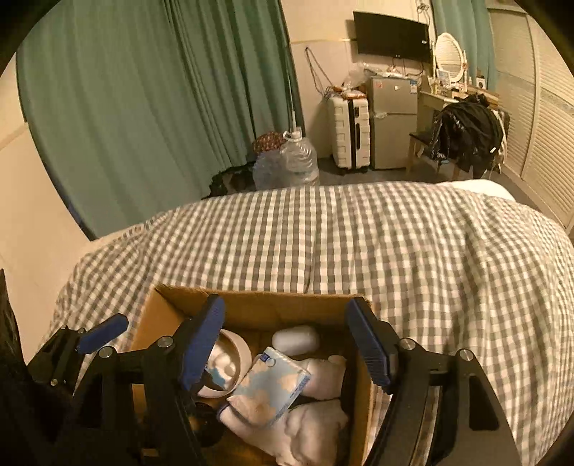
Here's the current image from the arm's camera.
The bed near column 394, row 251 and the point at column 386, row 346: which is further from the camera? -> the bed near column 394, row 251
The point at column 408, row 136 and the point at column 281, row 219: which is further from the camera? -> the point at column 408, row 136
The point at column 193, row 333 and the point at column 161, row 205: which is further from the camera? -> the point at column 161, row 205
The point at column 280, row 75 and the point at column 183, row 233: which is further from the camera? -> the point at column 280, row 75
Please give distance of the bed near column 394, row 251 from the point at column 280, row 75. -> 201 cm
